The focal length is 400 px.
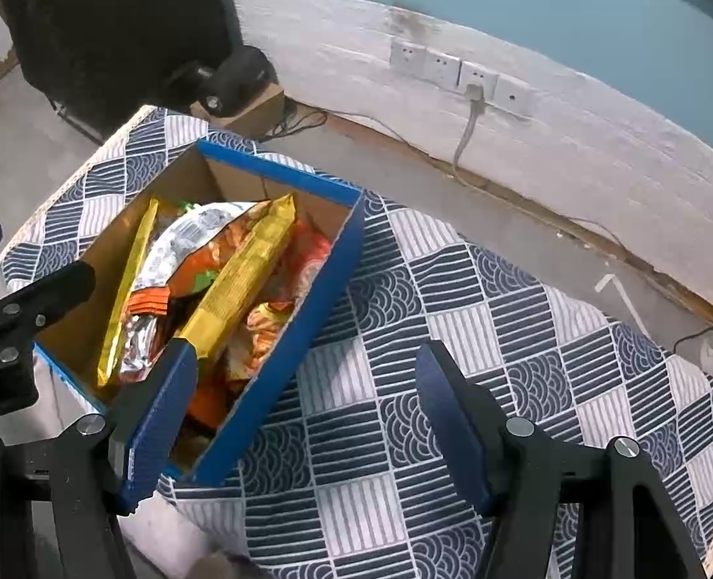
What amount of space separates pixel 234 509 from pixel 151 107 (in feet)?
2.166

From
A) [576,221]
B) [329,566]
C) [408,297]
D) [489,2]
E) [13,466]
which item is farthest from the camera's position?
[576,221]

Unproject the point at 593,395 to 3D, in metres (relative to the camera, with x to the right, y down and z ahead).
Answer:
(0.278, 0.128, 0.394)

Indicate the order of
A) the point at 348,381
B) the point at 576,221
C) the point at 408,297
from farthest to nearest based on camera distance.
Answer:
the point at 576,221, the point at 408,297, the point at 348,381

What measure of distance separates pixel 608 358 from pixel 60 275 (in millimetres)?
510

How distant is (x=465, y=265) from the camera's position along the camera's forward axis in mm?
442

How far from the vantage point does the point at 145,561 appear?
562 millimetres

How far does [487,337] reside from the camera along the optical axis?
1.373 feet

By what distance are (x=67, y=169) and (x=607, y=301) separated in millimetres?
1695

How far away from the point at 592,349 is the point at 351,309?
29.2 cm

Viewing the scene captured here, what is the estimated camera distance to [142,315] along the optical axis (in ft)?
1.114

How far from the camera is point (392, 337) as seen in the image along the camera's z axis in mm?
406

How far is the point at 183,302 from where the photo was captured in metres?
0.323

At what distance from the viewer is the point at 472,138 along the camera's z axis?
0.900m

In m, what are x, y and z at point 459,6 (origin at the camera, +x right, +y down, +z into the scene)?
(0.229, -0.554, 0.630)

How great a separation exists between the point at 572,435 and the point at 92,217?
2.328 ft

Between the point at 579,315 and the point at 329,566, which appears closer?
the point at 329,566

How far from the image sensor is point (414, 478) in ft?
1.168

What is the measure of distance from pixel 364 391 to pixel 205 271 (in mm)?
190

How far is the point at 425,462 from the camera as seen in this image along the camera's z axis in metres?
0.364

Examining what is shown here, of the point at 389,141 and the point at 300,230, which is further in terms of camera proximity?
the point at 389,141

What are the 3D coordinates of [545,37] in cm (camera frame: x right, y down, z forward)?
(38.5, -46.5, 59.2)

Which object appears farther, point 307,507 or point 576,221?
point 576,221
